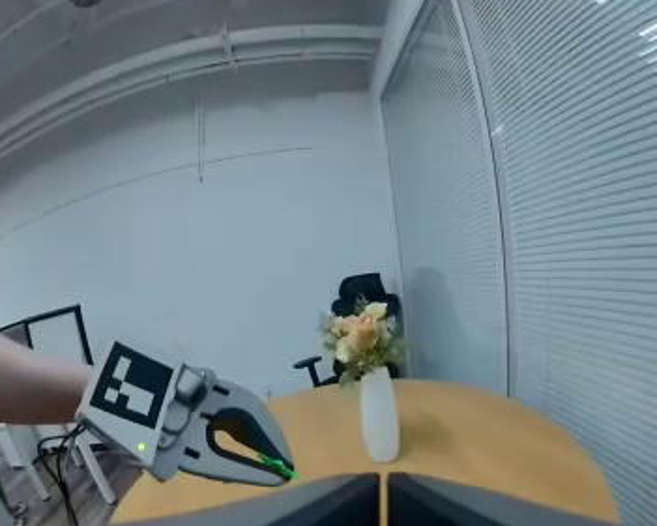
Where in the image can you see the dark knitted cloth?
Not in frame

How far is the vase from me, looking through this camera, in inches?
18.3

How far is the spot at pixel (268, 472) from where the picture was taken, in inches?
8.5

